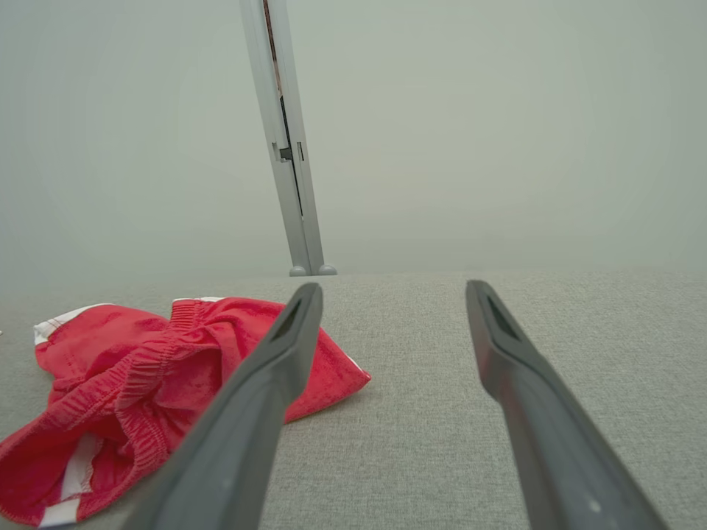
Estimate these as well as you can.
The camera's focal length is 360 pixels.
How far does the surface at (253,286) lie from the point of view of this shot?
It's 46.8 cm away.
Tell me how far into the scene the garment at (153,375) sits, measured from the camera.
It's roughly 21.0 cm from the lens.
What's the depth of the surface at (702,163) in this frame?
60.2 cm.
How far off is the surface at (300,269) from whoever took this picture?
Maybe 81.5 cm.
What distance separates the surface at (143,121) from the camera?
Maybe 72.5 cm.
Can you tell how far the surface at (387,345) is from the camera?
Estimated at 32.2 cm.
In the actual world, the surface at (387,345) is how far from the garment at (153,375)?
Straight line: 18.2 cm.
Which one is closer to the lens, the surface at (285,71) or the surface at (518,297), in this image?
The surface at (518,297) is nearer the lens.
